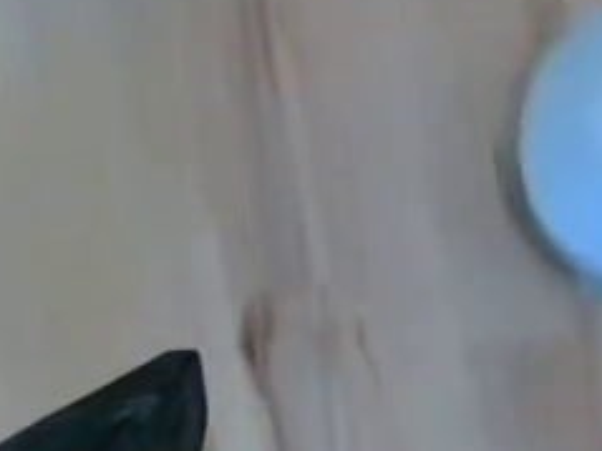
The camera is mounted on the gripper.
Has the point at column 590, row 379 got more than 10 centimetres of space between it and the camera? Yep
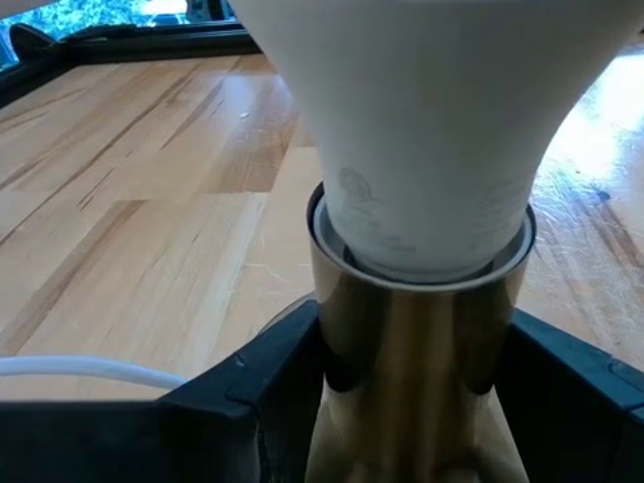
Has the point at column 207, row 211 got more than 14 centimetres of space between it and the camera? Yep
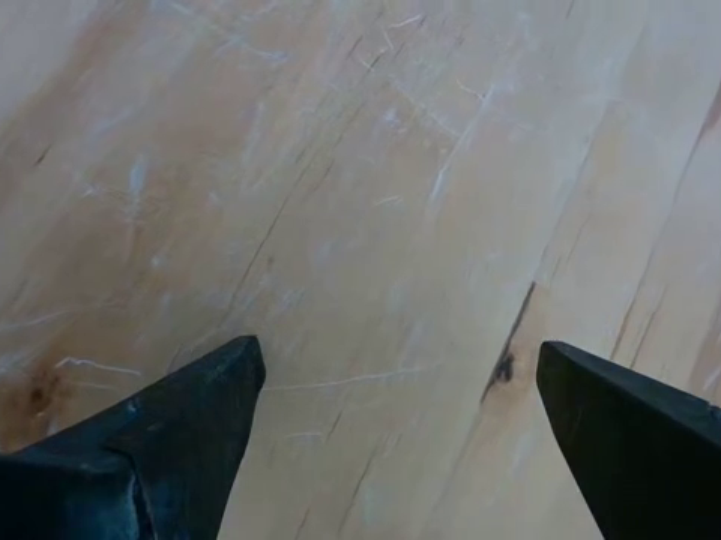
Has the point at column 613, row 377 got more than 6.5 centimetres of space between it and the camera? Yep
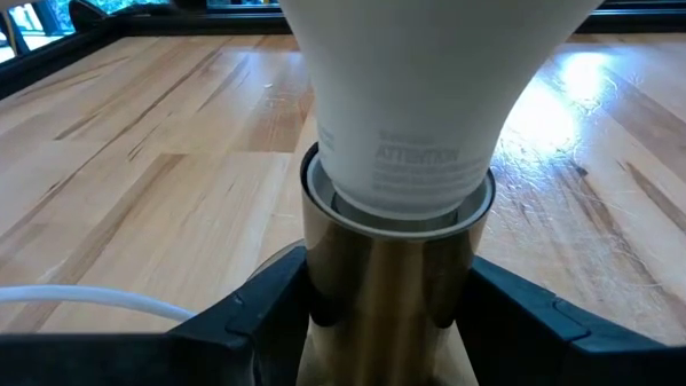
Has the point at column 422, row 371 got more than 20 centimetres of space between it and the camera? Nope
